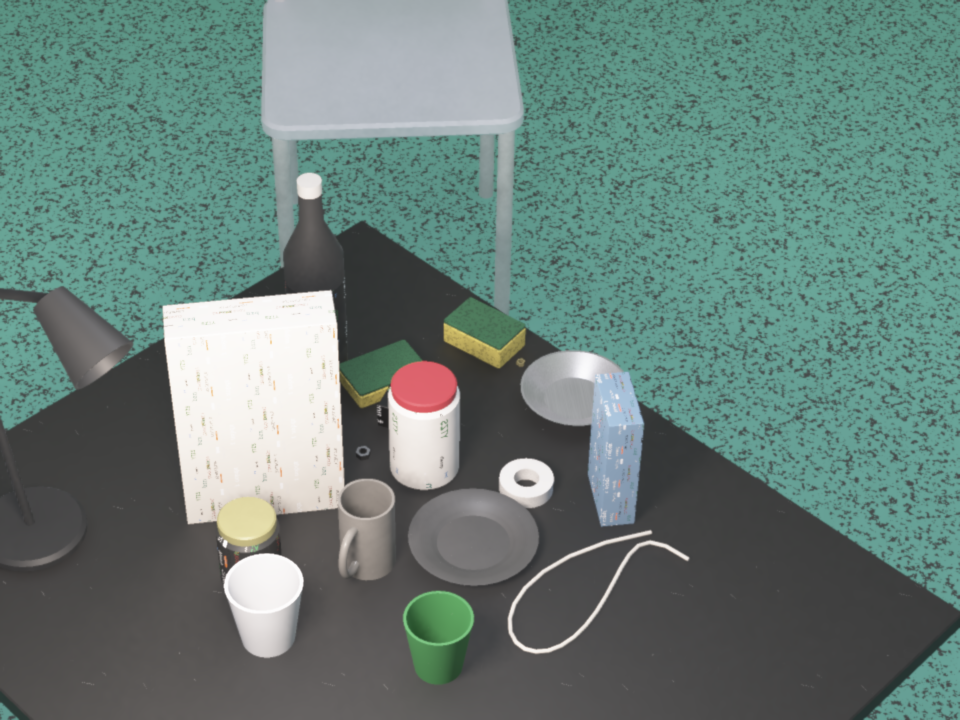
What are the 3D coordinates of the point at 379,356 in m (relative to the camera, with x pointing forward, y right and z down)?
(2.562, -0.131, -0.005)

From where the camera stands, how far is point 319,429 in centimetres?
230.3

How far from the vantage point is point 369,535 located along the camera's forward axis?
7.418ft

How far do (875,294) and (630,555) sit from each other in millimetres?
1480

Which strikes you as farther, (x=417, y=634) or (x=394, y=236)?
(x=394, y=236)

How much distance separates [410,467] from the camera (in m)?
2.394

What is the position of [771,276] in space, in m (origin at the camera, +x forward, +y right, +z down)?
(3.702, 0.549, -0.157)

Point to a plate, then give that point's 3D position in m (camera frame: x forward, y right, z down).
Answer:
(473, 536), at (2.361, -0.008, 0.212)

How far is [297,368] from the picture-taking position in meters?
2.233

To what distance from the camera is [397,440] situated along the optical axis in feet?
7.802

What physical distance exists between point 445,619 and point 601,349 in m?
1.391

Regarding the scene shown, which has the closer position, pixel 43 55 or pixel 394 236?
pixel 394 236

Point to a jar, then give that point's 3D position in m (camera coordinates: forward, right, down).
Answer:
(424, 425), at (2.341, -0.066, 0.078)

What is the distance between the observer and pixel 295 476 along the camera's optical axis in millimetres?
2349

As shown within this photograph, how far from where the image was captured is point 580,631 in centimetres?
225.5

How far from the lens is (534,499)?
2.394 m

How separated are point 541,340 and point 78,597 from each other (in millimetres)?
715

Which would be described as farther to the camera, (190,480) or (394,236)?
(394,236)

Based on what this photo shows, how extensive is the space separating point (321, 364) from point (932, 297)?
5.780 ft
